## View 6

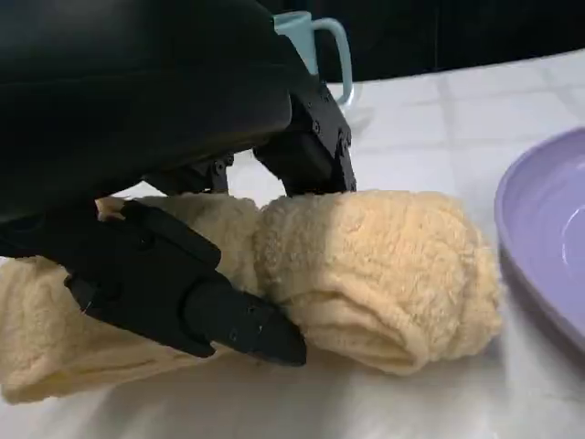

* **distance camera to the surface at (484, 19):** 59.3 centimetres
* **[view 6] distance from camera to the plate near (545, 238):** 16.1 centimetres
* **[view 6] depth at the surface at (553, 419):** 11.0 centimetres
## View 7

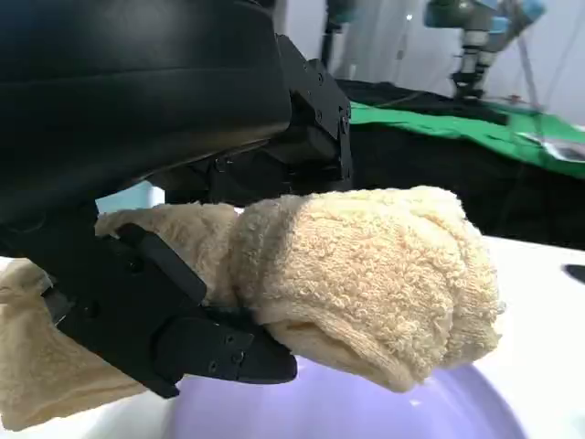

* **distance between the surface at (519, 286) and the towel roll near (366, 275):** 36.0 centimetres
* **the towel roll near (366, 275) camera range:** 9.9 centimetres
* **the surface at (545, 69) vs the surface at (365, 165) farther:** the surface at (545, 69)
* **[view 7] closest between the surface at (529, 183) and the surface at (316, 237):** the surface at (316, 237)
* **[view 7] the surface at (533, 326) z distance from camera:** 32.1 centimetres
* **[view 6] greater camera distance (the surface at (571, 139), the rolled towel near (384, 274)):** the surface at (571, 139)
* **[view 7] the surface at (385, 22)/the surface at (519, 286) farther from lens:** the surface at (385, 22)
